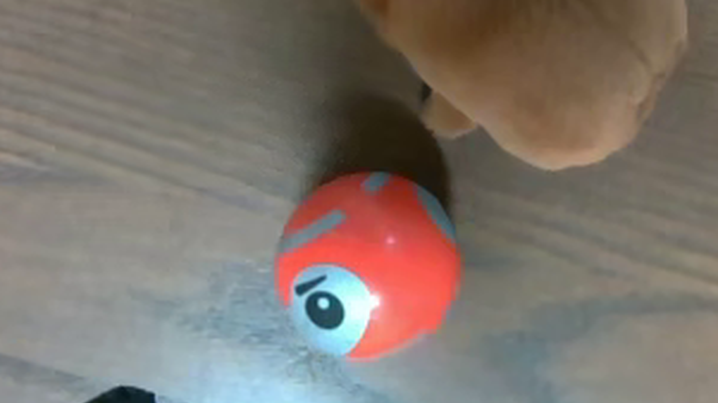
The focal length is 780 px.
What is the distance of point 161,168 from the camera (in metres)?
0.290

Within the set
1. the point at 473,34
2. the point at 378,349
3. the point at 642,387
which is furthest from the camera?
the point at 642,387

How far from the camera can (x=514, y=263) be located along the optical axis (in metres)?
0.286

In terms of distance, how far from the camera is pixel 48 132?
29.1 cm

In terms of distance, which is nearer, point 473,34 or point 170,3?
point 473,34

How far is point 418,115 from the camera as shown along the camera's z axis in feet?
0.942

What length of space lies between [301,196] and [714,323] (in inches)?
6.46

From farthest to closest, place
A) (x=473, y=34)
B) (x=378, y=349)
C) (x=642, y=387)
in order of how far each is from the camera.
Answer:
1. (x=642, y=387)
2. (x=378, y=349)
3. (x=473, y=34)

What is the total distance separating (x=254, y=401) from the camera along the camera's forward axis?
0.289 m

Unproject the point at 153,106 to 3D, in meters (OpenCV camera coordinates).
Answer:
(-0.070, -0.034, 0.290)

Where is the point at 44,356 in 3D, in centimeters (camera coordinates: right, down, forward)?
(-10.3, 5.2, 29.1)

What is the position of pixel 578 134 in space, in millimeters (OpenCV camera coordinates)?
(65, -20, 223)

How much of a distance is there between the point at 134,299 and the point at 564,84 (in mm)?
167

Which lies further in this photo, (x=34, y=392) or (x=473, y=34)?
(x=34, y=392)

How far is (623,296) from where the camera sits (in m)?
0.284

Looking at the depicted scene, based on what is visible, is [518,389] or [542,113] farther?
[518,389]

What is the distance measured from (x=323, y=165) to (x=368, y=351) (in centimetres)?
7.7

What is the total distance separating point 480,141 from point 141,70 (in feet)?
0.401

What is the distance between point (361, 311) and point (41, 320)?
123 mm

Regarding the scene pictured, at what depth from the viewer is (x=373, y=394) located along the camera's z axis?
0.943 ft

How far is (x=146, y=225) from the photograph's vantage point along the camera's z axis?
0.952ft

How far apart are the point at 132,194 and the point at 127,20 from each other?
61 mm

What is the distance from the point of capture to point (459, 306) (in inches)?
11.29
